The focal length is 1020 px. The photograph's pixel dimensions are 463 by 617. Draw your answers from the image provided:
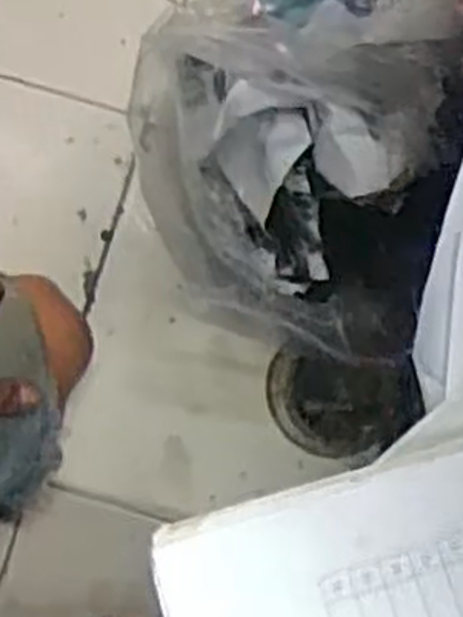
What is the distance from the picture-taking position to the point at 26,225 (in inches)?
32.45

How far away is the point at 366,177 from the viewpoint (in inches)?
24.50

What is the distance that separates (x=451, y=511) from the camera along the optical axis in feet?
1.157

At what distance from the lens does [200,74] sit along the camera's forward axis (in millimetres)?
655

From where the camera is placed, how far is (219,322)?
0.828 metres

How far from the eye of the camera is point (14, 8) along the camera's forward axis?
0.835 metres

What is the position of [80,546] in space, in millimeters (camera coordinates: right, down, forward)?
(-115, 179, 808)

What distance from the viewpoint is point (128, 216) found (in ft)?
2.725

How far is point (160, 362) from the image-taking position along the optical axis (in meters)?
0.825

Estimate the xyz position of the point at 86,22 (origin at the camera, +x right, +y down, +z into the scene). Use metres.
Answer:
(-0.123, -0.243, 0.843)

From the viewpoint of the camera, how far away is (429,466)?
1.159 ft

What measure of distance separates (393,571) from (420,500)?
0.024 meters

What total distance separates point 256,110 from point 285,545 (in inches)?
13.82

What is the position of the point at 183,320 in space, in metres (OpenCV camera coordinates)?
(-0.038, 0.008, 0.828)
